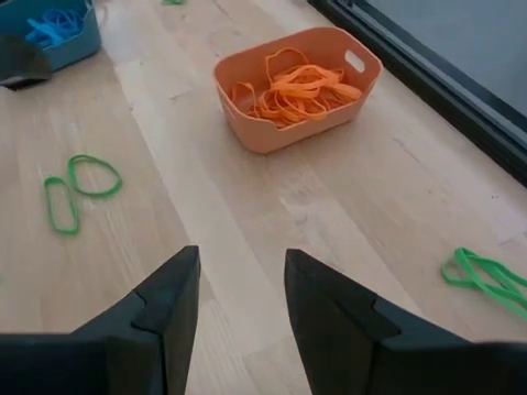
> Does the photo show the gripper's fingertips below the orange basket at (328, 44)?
yes
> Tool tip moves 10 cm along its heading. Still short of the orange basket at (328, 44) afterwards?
yes
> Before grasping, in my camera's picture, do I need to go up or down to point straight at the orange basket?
up
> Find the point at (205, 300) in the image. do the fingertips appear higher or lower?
higher
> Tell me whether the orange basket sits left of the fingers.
no
